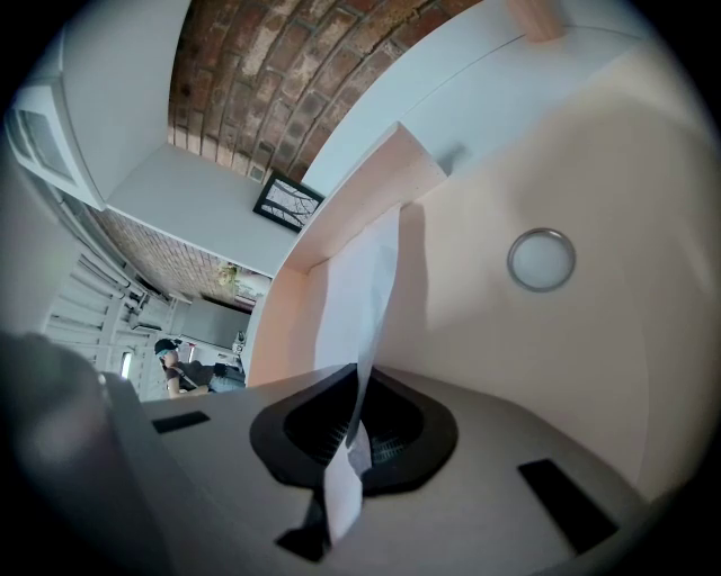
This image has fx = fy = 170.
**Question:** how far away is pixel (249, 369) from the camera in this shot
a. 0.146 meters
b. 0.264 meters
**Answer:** a

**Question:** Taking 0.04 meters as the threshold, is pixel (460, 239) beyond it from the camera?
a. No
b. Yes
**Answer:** b

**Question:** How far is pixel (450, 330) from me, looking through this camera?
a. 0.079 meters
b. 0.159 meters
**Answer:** a

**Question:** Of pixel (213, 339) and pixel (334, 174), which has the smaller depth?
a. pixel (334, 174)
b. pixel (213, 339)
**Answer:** a

